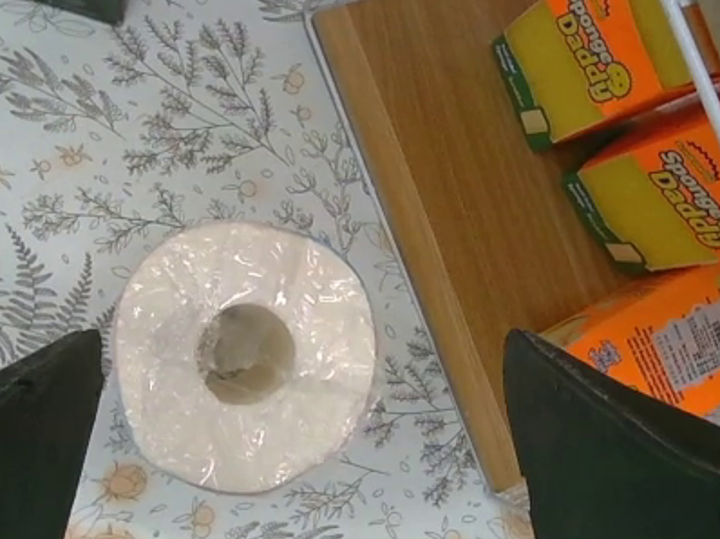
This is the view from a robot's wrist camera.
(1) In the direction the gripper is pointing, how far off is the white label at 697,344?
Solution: 12.7 cm.
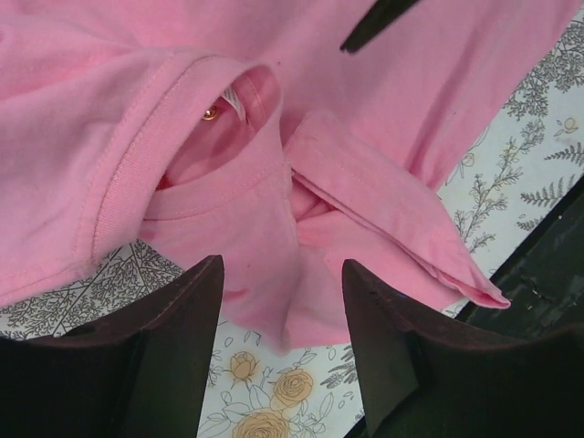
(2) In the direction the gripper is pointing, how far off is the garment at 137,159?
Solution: 2.9 cm.
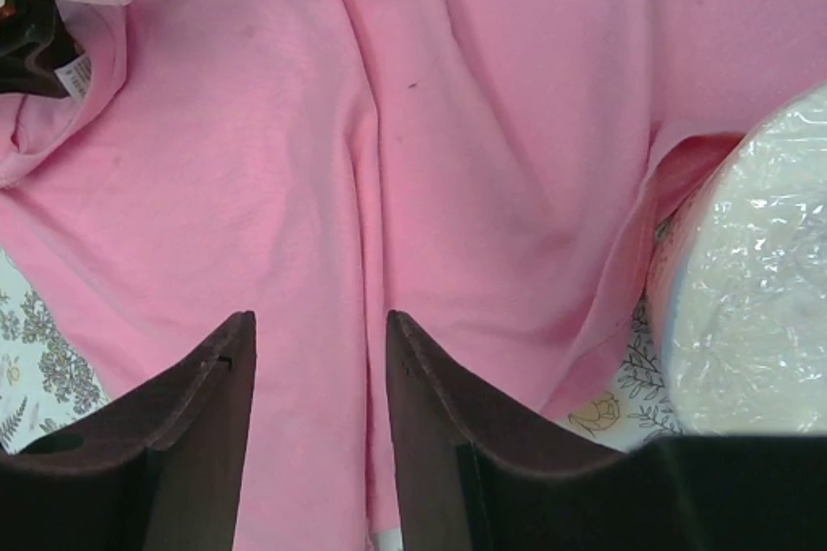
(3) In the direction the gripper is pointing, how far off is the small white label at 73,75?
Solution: 18.9 cm.
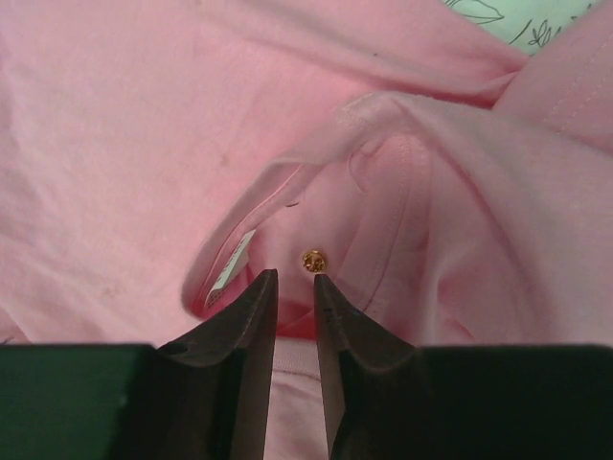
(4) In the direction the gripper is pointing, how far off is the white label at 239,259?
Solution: 1.3 cm.
